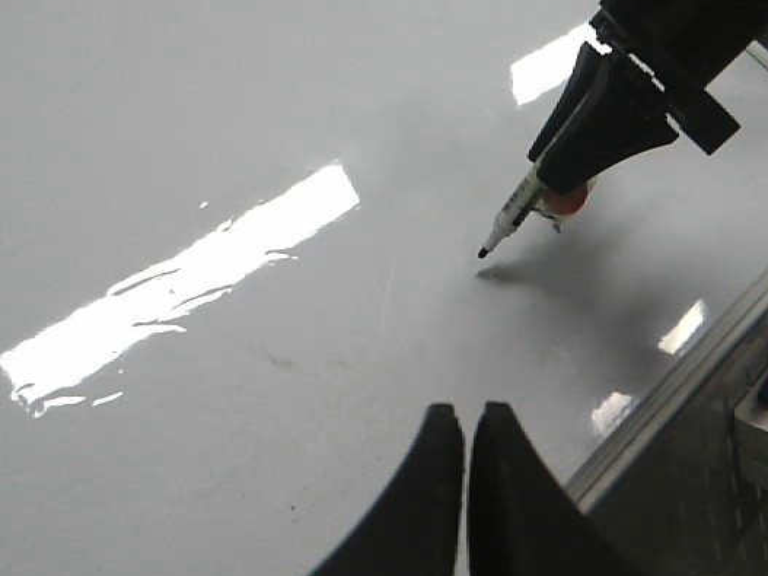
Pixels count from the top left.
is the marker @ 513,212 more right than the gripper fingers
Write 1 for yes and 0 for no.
1
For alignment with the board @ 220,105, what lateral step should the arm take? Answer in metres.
0.140 left
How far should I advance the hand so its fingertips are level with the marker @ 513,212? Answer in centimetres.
28.2
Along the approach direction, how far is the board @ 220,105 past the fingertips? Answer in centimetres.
33.1
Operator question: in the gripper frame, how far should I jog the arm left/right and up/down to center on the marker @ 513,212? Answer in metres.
0.030 right, then 0.047 down
